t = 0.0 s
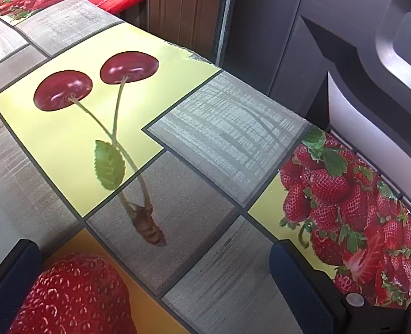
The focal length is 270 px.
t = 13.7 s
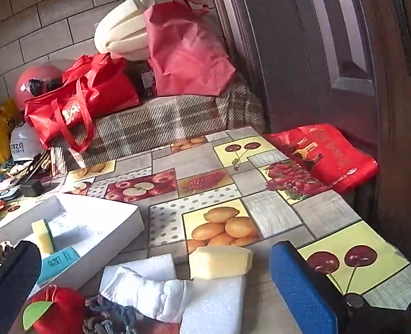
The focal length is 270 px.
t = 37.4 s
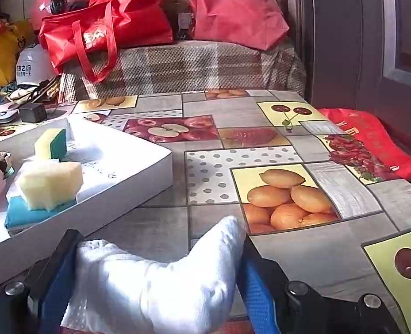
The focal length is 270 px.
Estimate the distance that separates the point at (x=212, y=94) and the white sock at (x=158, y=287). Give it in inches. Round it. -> Roughly 23 inches
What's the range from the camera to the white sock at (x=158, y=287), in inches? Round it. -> Roughly 4 inches
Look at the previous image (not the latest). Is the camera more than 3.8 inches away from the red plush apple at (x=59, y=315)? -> Yes
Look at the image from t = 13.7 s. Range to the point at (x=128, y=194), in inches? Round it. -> Roughly 22 inches
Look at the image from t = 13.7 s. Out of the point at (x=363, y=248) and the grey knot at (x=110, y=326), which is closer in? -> The grey knot at (x=110, y=326)
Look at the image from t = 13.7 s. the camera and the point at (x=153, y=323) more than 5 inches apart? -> Yes
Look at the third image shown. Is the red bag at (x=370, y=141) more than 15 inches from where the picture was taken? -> Yes
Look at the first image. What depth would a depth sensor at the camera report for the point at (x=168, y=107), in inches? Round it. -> Roughly 6 inches
